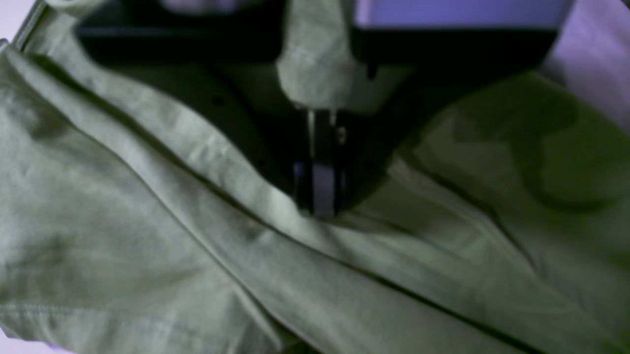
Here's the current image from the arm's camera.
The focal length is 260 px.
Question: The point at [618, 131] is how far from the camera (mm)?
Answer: 126 millimetres

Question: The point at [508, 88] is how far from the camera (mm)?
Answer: 135 millimetres

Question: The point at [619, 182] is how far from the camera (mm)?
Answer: 123 millimetres

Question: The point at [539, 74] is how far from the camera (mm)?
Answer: 136 millimetres

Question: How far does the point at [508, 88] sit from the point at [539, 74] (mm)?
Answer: 19 millimetres

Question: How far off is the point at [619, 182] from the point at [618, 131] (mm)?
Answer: 26 millimetres

